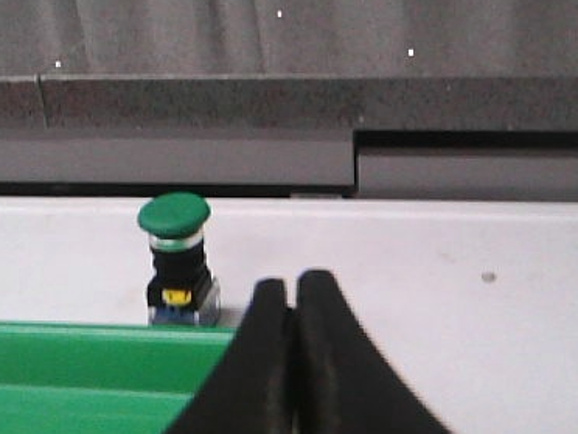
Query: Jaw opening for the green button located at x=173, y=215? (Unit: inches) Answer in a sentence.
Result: The green button located at x=173, y=215 is roughly 1.4 inches across.
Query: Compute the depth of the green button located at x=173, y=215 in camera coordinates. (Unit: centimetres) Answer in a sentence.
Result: From the lens, the green button located at x=173, y=215 is about 39.9 centimetres away.
